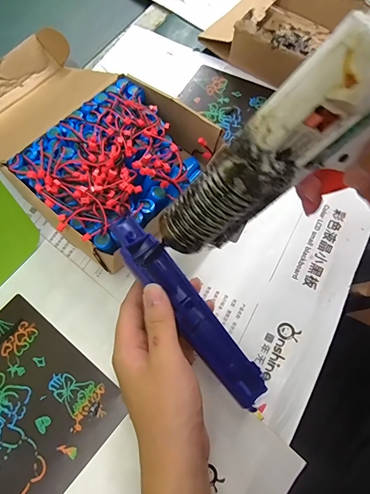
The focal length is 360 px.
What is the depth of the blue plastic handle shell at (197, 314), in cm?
27.7
